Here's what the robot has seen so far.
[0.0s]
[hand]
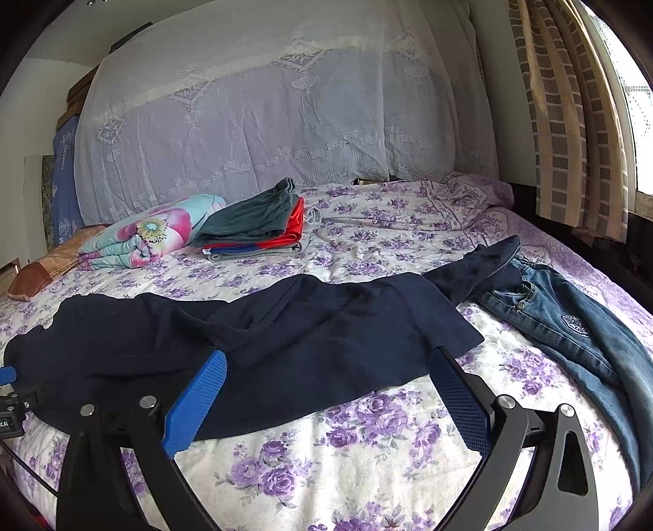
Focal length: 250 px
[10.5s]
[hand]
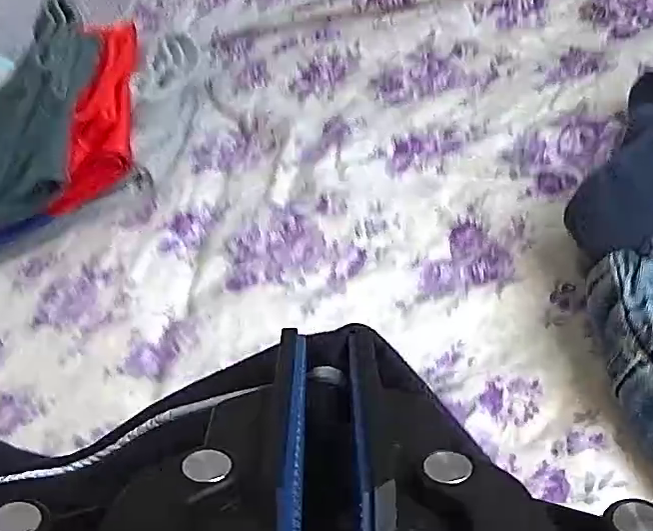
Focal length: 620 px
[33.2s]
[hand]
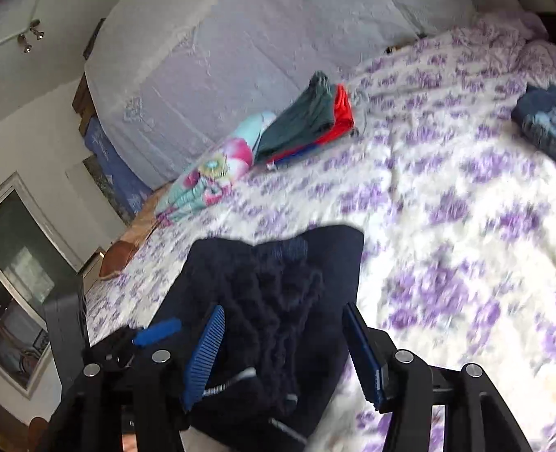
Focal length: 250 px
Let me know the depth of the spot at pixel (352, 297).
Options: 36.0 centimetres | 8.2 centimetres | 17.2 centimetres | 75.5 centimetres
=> 17.2 centimetres
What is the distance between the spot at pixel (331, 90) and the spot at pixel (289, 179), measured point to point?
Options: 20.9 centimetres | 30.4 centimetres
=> 20.9 centimetres
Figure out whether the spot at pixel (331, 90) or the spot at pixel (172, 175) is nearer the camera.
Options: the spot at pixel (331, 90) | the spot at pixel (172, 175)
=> the spot at pixel (331, 90)
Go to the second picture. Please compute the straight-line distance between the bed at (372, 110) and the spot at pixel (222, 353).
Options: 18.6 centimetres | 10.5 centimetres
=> 18.6 centimetres
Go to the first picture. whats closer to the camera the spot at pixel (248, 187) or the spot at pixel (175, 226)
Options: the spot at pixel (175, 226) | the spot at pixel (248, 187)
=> the spot at pixel (175, 226)
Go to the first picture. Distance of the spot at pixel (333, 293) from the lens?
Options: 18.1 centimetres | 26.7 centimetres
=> 26.7 centimetres
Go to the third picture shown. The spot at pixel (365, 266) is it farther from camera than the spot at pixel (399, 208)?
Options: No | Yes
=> No
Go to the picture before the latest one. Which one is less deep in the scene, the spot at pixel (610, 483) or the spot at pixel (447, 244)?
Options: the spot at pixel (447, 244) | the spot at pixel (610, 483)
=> the spot at pixel (610, 483)
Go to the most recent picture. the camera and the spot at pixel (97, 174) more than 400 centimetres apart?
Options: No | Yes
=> No
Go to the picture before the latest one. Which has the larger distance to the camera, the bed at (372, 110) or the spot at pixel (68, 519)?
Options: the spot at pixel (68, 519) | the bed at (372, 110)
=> the bed at (372, 110)
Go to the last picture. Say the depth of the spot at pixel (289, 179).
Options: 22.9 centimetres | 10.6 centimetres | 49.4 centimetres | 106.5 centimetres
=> 49.4 centimetres
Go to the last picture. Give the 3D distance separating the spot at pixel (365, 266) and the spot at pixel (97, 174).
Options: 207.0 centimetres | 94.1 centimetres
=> 207.0 centimetres
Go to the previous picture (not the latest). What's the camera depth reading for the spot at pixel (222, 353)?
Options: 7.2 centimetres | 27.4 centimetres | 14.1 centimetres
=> 27.4 centimetres
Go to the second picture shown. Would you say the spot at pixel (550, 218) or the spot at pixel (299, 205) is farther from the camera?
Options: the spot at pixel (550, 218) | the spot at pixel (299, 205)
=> the spot at pixel (299, 205)
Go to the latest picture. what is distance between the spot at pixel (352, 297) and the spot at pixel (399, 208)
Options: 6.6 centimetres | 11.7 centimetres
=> 11.7 centimetres
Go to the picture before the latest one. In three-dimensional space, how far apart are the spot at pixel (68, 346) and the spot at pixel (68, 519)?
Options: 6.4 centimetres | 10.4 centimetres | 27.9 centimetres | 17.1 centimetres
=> 27.9 centimetres
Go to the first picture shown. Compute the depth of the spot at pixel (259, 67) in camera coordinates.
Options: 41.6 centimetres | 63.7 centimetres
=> 63.7 centimetres
